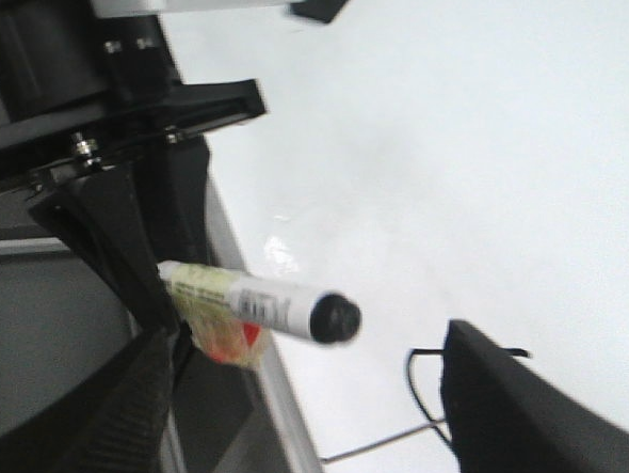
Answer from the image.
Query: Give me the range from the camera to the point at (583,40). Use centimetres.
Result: 38.0
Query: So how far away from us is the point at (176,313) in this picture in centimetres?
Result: 20.0
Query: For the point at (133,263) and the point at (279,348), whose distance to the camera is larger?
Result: point at (279,348)
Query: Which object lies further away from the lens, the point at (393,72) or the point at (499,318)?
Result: point at (393,72)
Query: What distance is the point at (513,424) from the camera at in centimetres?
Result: 8.0
